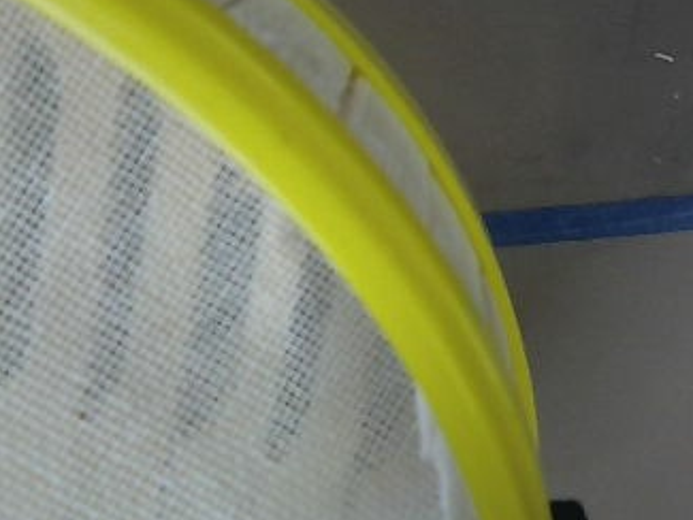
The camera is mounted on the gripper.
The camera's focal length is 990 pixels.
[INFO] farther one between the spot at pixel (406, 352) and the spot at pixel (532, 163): spot at pixel (532, 163)
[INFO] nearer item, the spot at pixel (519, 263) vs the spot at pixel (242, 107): spot at pixel (242, 107)
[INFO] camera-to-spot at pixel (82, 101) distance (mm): 139
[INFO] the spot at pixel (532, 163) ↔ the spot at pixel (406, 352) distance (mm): 153
